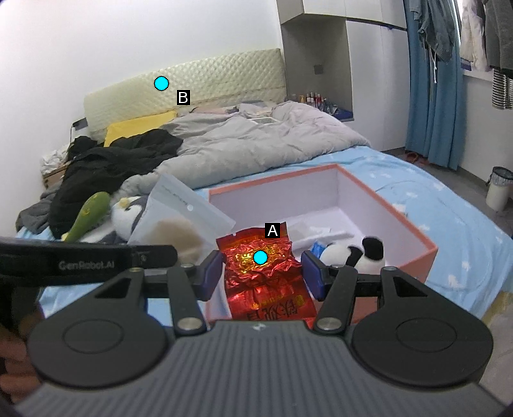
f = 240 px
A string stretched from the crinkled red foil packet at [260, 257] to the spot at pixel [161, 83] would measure two hundred one centimetres.
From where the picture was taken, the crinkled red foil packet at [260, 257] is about fourteen centimetres away.
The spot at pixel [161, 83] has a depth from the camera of one hundred sixty-eight centimetres.
